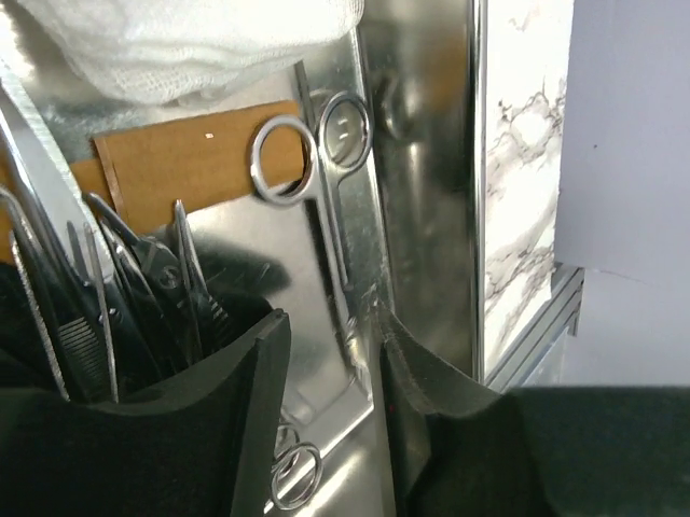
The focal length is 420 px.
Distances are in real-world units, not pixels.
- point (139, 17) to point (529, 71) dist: 22.9 cm
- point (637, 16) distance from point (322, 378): 29.6 cm
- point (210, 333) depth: 13.2 cm
